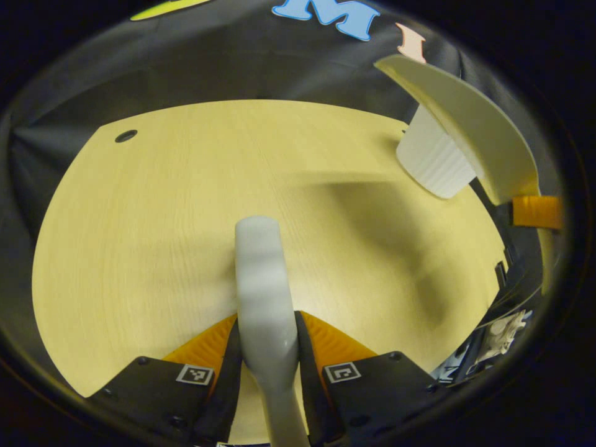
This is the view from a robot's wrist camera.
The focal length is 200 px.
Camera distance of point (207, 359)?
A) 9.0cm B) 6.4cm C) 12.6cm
B) 6.4cm
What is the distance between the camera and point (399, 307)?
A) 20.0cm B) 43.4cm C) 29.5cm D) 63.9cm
A) 20.0cm
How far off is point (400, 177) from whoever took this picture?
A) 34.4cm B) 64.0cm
A) 34.4cm
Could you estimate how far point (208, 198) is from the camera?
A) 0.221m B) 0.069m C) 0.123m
A) 0.221m
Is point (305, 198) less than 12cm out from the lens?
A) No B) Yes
A) No
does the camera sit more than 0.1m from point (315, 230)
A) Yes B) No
A) Yes
